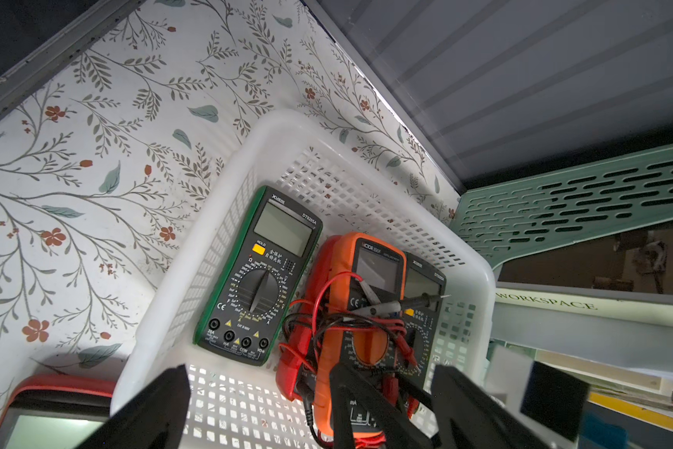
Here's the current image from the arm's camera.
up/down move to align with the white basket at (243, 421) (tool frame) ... down by 14.2 cm
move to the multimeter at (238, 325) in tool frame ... left by 6.8 cm, then down by 11.0 cm, then forward by 13.3 cm
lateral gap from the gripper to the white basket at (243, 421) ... left by 5.2 cm
